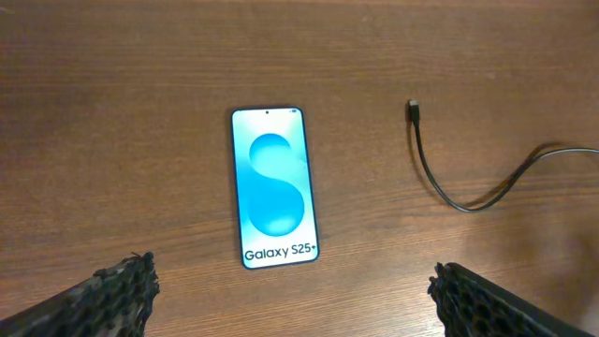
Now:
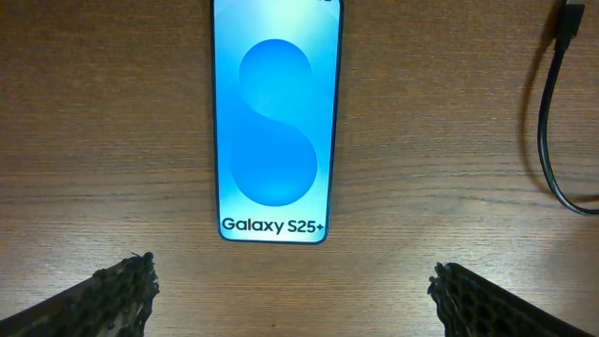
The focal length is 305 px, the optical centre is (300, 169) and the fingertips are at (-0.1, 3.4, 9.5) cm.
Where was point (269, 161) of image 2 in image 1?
[273, 205]
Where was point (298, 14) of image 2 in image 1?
[279, 119]
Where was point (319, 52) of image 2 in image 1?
[294, 138]
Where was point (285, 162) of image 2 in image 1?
[284, 204]
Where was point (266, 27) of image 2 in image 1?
[263, 127]
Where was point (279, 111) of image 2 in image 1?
[276, 173]
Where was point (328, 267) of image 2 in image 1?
[324, 283]
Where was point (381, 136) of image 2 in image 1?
[338, 182]
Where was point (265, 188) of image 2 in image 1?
[273, 224]
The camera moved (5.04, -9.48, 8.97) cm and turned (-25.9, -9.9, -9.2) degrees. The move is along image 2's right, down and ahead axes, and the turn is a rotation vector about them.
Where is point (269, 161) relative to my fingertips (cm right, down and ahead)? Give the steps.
Match in image 1: (273, 205)
Lens distortion: small
Without the rotation = (273, 205) rotated by (25.9, 9.9, 9.2) degrees = (332, 63)
Disparity in y = 63 - 161 = -98 px
Pixels from centre = 63 - 169 = -106 px
Depth = (focal length · move down - pixels from centre · move ahead) / disparity = (305 · (-9.48) - (-106) · 8.97) / (-98) = (-2891.4 - (-950.82)) / (-98) = -1940.58 / (-98) = 19.8 cm
Right of the camera = (x - centre x) · depth / focal length = (269 - 300) · 19.8 / 305 = -2.0 cm
Down from the camera = (y - centre y) · depth / focal length = (161 - 169) · 19.8 / 305 = -0.5 cm
Offset = (right, down, depth) - fingertips = (-2.0, -0.5, 19.8) - (-0.1, 3.4, 9.5) = (-1.9, -3.9, 10.3) cm
Is that point where the fingertips would close? no
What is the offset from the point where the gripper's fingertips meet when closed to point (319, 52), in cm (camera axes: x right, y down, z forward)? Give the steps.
Match in image 1: (294, 138)
Lens distortion: small
Without the rotation = (294, 138) rotated by (25.9, 9.9, 9.2) degrees = (370, -17)
Disparity in y = -17 - 52 = -69 px
Pixels from centre = -17 - 169 = -186 px
Depth = (focal length · move down - pixels from centre · move ahead) / disparity = (305 · (-9.48) - (-186) · 8.97) / (-69) = (-2891.4 - (-1668.42)) / (-69) = -1222.98 / (-69) = 17.7 cm
Right of the camera = (x - centre x) · depth / focal length = (319 - 300) · 17.7 / 305 = 1.1 cm
Down from the camera = (y - centre y) · depth / focal length = (52 - 169) · 17.7 / 305 = -6.8 cm
Offset = (right, down, depth) - fingertips = (1.1, -6.8, 17.7) - (-0.1, 3.4, 9.5) = (1.2, -10.2, 8.2) cm
Is that point where the fingertips would close? no
